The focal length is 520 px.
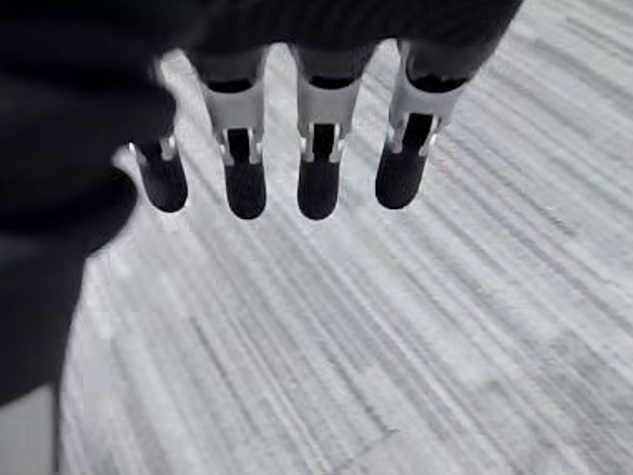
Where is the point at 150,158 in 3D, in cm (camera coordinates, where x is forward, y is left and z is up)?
(16.0, 4.9, 2.3)

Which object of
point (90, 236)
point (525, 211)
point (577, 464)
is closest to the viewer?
point (90, 236)

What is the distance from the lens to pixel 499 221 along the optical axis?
25.95 inches

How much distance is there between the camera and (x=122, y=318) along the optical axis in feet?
2.457

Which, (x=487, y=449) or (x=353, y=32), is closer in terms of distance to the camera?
(x=353, y=32)

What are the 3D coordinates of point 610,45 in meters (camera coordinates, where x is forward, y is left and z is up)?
(0.782, -0.410, 0.263)

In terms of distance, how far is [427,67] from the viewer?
116mm

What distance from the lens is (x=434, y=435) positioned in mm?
526

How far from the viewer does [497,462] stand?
49.4 centimetres

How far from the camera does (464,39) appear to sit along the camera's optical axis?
9.0 centimetres

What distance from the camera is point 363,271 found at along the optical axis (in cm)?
67.4

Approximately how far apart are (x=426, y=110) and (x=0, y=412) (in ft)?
0.387

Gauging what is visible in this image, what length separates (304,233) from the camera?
737mm

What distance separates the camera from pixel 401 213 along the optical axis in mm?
709

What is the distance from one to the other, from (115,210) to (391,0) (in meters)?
0.050

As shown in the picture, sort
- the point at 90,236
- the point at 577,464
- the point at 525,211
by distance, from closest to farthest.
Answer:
the point at 90,236 < the point at 577,464 < the point at 525,211

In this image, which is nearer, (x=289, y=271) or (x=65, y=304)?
(x=65, y=304)

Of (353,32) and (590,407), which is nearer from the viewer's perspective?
(353,32)

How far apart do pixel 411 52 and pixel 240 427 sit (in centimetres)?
55.9

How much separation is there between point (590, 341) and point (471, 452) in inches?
6.83

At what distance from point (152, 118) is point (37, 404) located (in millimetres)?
61

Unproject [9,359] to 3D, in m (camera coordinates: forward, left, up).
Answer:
(0.078, 0.047, -0.019)

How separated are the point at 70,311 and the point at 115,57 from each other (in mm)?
39
